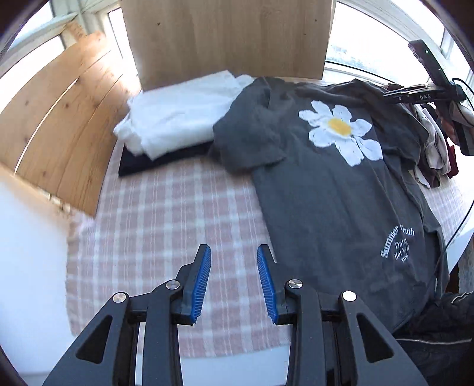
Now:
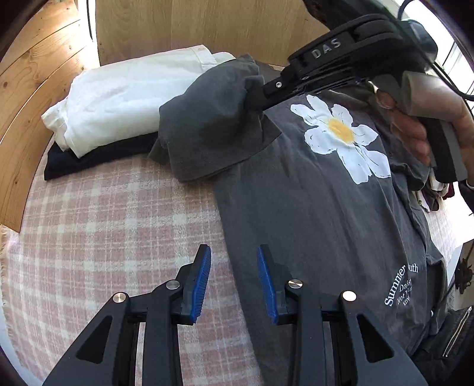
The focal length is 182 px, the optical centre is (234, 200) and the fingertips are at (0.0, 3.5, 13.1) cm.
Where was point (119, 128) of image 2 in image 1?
[184, 139]
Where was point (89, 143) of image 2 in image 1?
[161, 150]
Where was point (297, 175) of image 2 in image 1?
[305, 166]
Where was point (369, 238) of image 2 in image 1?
[363, 207]
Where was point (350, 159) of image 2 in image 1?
[346, 148]
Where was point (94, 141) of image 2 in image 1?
[165, 148]
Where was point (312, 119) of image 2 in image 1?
[316, 121]
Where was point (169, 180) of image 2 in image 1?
[221, 171]
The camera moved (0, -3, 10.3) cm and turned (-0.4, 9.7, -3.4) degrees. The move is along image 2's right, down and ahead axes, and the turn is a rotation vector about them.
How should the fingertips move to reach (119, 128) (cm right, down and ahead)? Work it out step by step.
In image 1: (184, 139)
Lens distortion: too large to triangulate
Depth by eye ~ 14.6 cm
Right of the camera ~ -11.6 cm
Down from the camera ~ -7.2 cm
From the fingertips = (right, down, depth) - fingertips = (-11.6, -7.2, 14.6) - (0.0, 3.5, 13.1) = (-11.6, -10.7, 1.5) cm
Would closing now pinch that exact spot? no
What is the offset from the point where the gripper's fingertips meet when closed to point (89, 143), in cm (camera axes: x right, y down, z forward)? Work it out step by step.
In image 1: (161, 150)
Lens distortion: too large to triangulate
Depth by eye ~ 14.0 cm
Right of the camera ~ -15.3 cm
Down from the camera ~ -6.0 cm
From the fingertips = (right, down, depth) - fingertips = (-15.3, -6.0, 14.0) - (0.0, 3.5, 13.1) = (-15.3, -9.5, 0.9) cm
Would closing now pinch that exact spot? no
